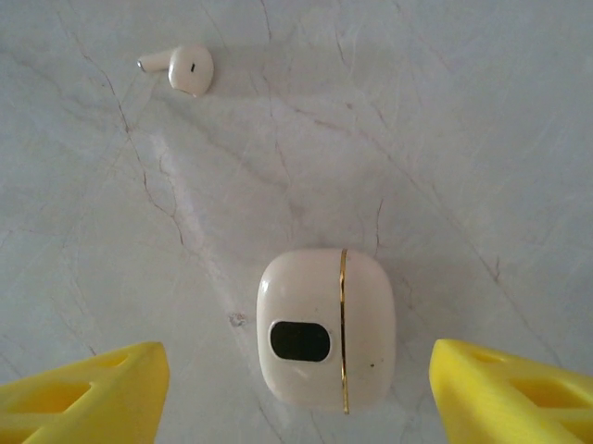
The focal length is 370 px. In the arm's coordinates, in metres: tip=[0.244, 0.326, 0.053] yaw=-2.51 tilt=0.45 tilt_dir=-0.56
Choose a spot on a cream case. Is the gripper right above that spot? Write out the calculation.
Cream case: at (326, 305)
Spot straight below the gripper: (308, 335)
Gap right in the image ≈ 0.005 m
Gap up in the image ≈ 0.009 m
Image right, in the arm's axes = (cos(yaw), sin(yaw)) = (cos(-2.51), sin(-2.51)) = (-0.807, -0.590)
Image up, in the arm's axes = (-sin(yaw), cos(yaw)) = (0.590, -0.807)
Move = gap right × image right + gap up × image up = 0.005 × (-0.807, -0.590) + 0.009 × (0.590, -0.807) = (0.001, -0.010) m
Target = tip + move = (0.244, 0.326) + (0.001, -0.010) = (0.245, 0.316) m
Distance to move = √(0.001² + (-0.010)²) = 0.010 m
Lined up (within 0.02 m)? 0.010 < 0.02, so yes
